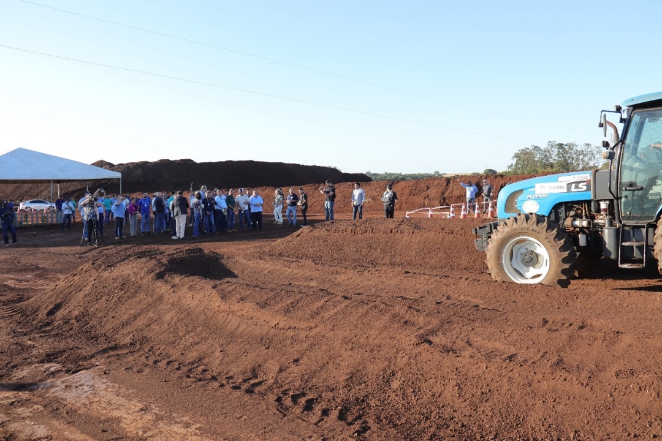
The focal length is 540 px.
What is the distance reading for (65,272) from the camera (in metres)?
14.1

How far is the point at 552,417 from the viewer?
4.66 metres

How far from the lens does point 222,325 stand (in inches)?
299

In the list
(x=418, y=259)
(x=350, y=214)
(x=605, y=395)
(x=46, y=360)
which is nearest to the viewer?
(x=605, y=395)

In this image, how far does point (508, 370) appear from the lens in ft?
17.1

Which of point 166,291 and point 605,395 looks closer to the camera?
point 605,395

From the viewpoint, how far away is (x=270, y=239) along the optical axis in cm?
1919

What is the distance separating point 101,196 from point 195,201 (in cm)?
357

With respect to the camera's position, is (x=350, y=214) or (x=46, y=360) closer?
(x=46, y=360)

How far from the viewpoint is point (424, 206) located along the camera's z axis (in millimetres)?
34438

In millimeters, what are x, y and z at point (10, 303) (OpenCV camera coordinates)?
(-6186, 1604, 10461)

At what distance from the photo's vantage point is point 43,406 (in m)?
5.45

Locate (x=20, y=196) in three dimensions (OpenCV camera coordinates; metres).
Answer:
(-29.11, -2.27, 50.78)

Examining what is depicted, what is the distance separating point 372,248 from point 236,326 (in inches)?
266

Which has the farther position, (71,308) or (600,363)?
(71,308)

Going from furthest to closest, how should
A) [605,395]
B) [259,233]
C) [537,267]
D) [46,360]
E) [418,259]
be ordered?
1. [259,233]
2. [418,259]
3. [537,267]
4. [46,360]
5. [605,395]

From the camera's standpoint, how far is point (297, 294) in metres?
7.95

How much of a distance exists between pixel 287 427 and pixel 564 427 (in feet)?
7.67

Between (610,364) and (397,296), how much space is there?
3.26m

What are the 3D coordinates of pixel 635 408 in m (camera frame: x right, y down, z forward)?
(2.57, 1.59, 4.56)

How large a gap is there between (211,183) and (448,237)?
4388cm

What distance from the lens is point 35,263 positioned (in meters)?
15.5

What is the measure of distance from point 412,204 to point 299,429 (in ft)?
99.9
